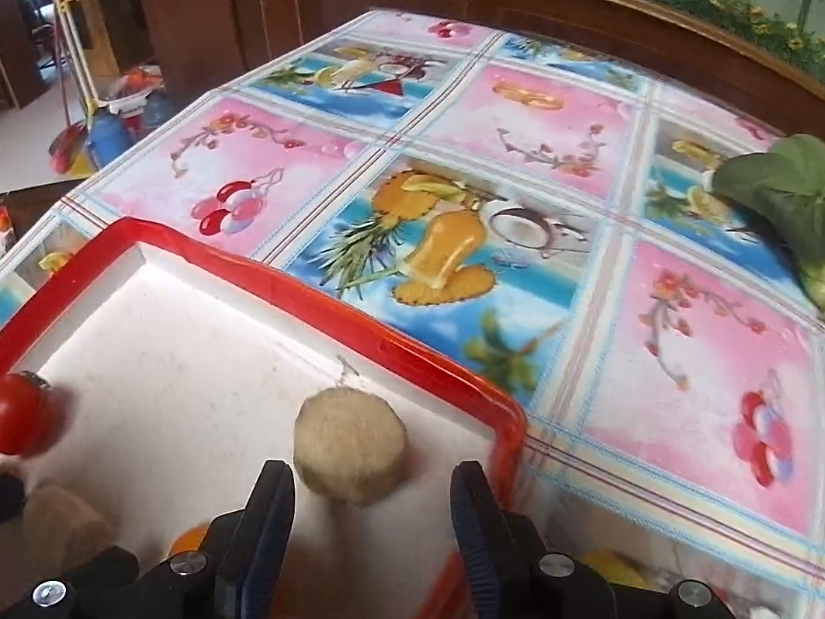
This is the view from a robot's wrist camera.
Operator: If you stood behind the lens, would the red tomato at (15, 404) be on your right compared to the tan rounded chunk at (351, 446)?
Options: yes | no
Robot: no
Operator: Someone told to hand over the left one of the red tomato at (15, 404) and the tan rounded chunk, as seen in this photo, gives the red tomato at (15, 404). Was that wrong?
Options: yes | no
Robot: no
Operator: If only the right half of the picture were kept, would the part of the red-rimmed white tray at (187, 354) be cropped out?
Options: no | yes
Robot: yes
